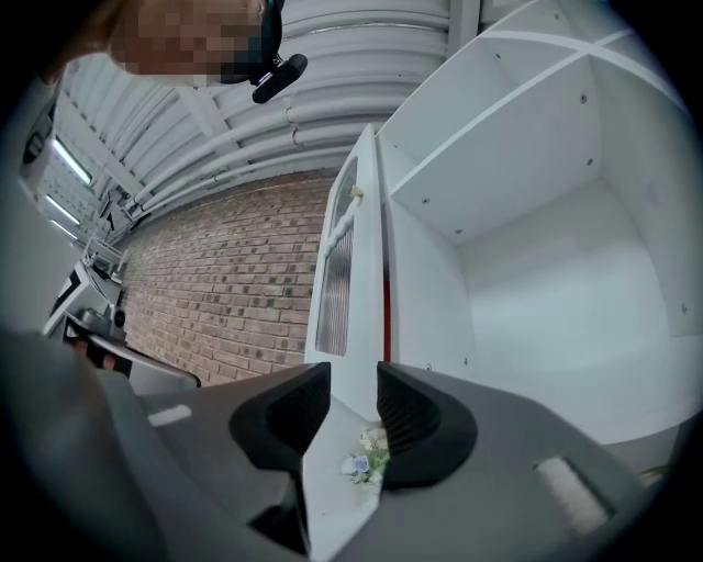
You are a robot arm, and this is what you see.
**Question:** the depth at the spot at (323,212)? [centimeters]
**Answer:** 92

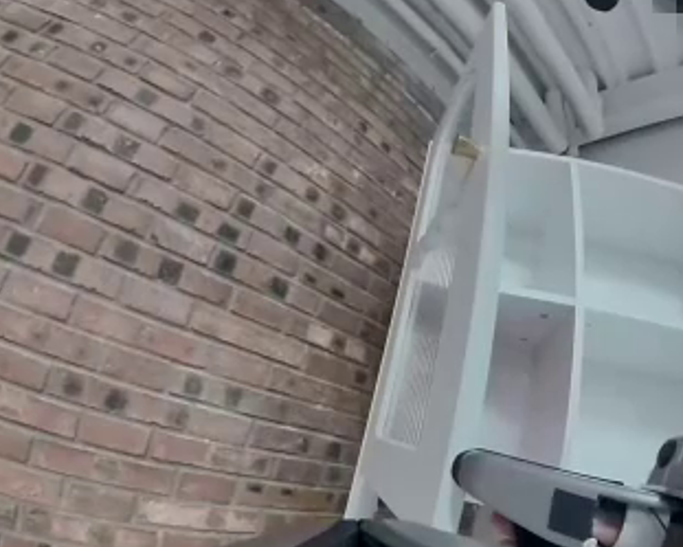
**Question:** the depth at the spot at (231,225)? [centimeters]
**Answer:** 65

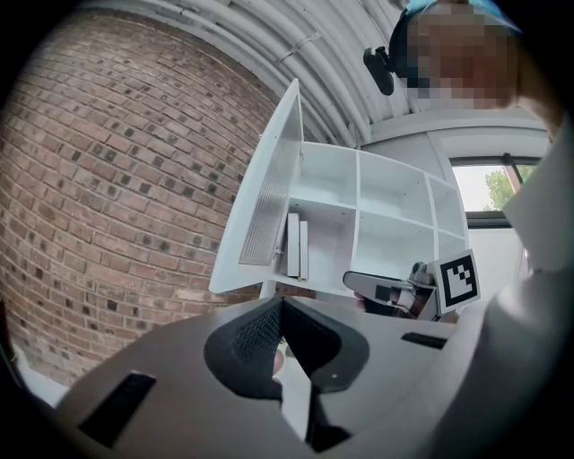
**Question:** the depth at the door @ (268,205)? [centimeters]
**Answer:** 33

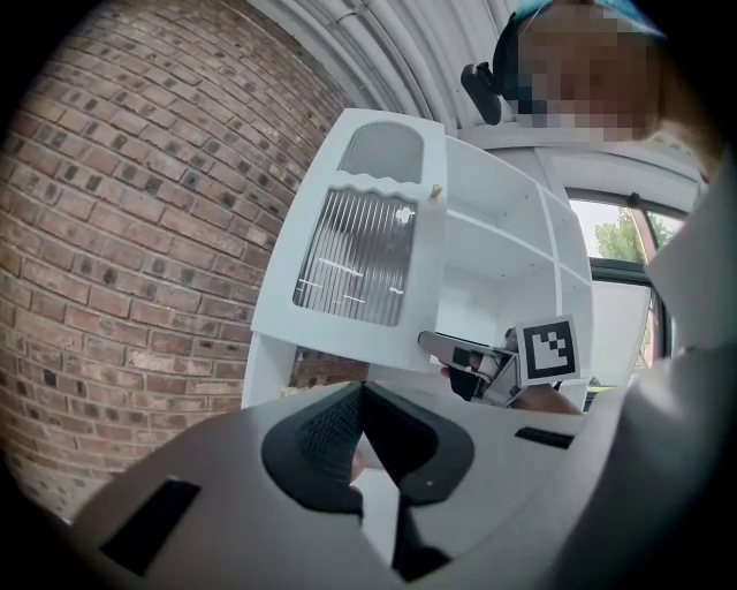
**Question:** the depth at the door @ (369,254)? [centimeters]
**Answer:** 29

